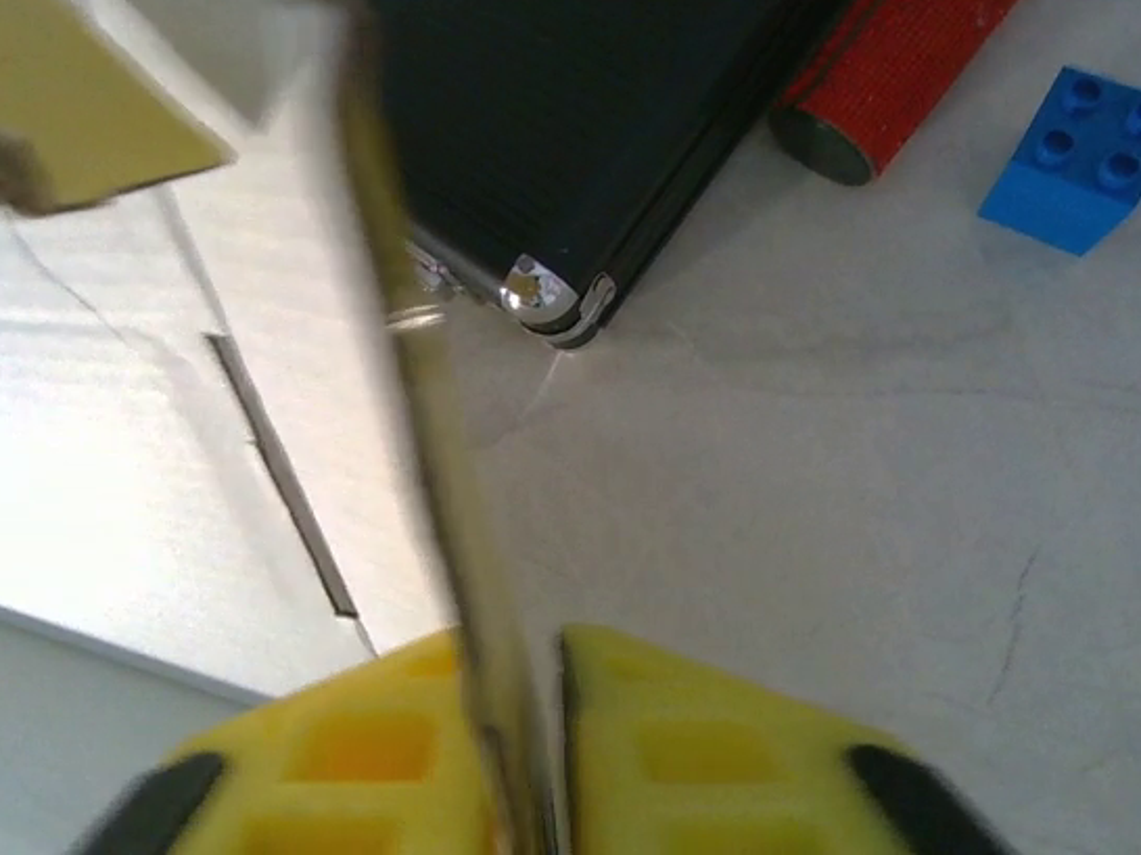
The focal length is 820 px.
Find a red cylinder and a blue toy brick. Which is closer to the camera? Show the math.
Red cylinder: pixel (949, 1), depth ≈ 23.6 cm
Blue toy brick: pixel (1085, 153), depth ≈ 21.4 cm
Compare the depths: 21.4 < 23.6
Closer: blue toy brick
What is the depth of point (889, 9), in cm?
23.9
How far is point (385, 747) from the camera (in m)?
0.072
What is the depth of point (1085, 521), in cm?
22.9
